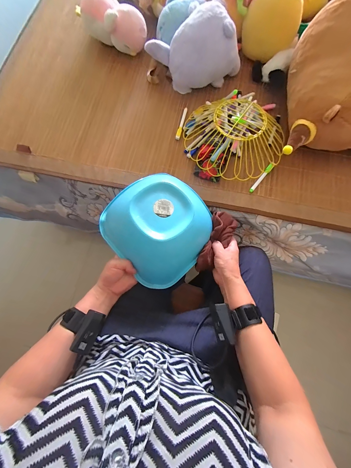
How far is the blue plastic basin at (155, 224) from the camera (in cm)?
43.8
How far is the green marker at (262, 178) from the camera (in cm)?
53.7
